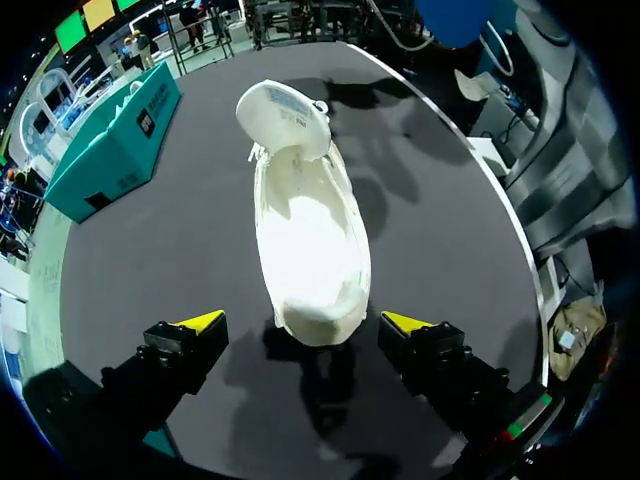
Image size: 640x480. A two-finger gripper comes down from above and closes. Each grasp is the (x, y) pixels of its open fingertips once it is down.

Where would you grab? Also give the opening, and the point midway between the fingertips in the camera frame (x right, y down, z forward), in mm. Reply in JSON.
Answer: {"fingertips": [[252, 251], [365, 226]], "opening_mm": 89, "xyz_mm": [-2, 0, 158]}

